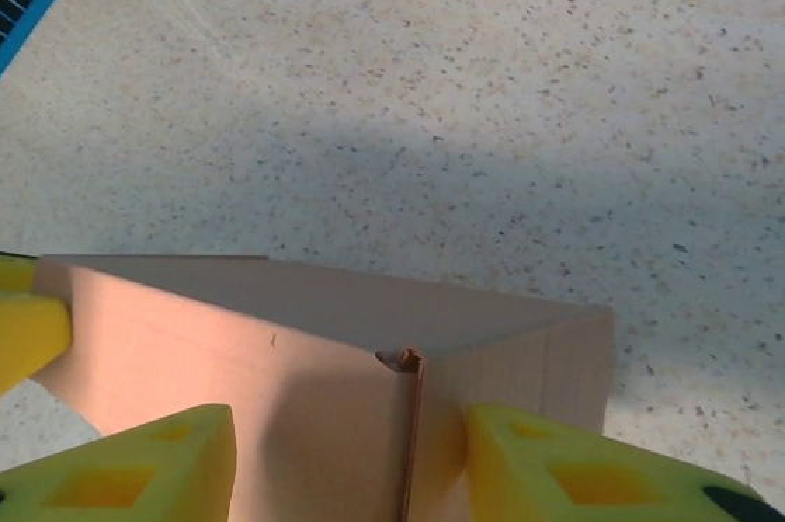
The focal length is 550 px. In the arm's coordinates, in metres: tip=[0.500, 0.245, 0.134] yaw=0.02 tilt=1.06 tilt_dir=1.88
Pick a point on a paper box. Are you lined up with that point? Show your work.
Paper box: pixel (346, 372)
Where the gripper would land if lowered vertically: (345, 431)
Gap right in the picture: about 0.004 m
Gap up in the picture: about 0.008 m
Picture right, in the arm's axes = (cos(yaw), sin(yaw)) = (cos(0.02), sin(0.02)) = (1.000, 0.020)
Picture up, in the arm's axes = (-sin(yaw), cos(yaw)) = (-0.020, 1.000)
Move = gap right * picture right + gap up * picture up = 0.004 * (1.000, 0.020) + 0.008 * (-0.020, 1.000) = (0.004, 0.008) m
Target = tip + move = (0.500, 0.245) + (0.004, 0.008) = (0.504, 0.253) m
Length of the move = sqrt(0.004^2 + 0.008^2) = 0.009 m
Lined up (within 0.02 m)? 0.009 < 0.02, so yes
